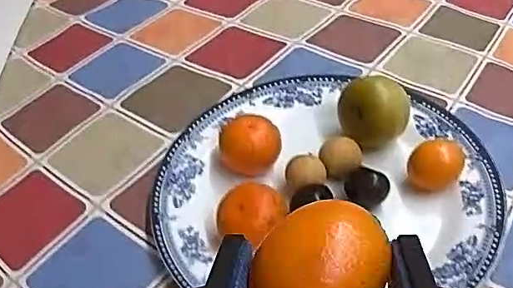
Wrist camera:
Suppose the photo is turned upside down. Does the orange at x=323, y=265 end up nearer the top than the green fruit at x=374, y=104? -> yes
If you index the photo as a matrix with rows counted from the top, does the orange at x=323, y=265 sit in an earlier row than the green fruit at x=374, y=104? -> no
